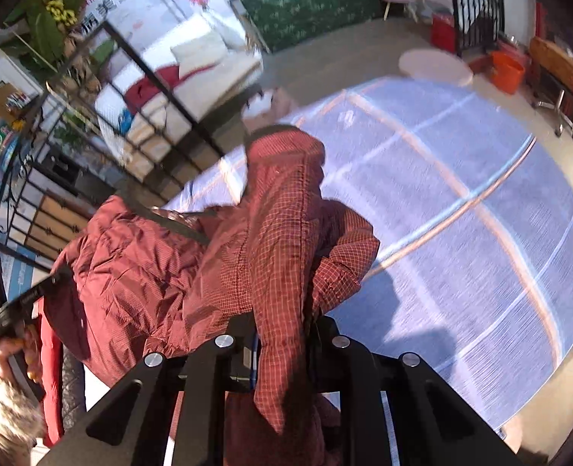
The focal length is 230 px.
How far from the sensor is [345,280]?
10.5 cm

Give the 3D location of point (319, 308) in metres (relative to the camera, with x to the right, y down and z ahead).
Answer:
(0.014, 0.032, 0.094)

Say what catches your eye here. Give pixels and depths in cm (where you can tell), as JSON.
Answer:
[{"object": "orange bucket", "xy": [507, 72]}, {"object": "cloth", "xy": [471, 218], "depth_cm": 26.8}, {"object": "round white stool", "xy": [437, 66], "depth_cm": 58.7}, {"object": "jacket", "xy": [137, 264]}]

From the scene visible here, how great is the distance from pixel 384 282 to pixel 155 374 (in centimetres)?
29.2

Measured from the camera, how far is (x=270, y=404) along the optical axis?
6.4 centimetres

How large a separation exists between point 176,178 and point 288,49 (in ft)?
5.697

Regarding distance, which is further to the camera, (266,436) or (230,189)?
(230,189)

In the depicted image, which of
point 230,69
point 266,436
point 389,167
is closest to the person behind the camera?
point 266,436

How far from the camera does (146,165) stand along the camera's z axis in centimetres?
120.8

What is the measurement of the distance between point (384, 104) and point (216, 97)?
1.074 meters

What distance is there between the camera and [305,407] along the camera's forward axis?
0.067 meters

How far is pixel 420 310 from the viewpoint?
254mm

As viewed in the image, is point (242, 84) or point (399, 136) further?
point (242, 84)

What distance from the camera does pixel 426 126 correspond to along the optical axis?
332mm

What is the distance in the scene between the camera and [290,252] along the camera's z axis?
91mm

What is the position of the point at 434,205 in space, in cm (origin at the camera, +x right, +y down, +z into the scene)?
(22.1, -4.2, 29.6)

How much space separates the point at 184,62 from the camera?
1228 mm

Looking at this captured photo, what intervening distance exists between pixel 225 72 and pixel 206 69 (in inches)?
8.73
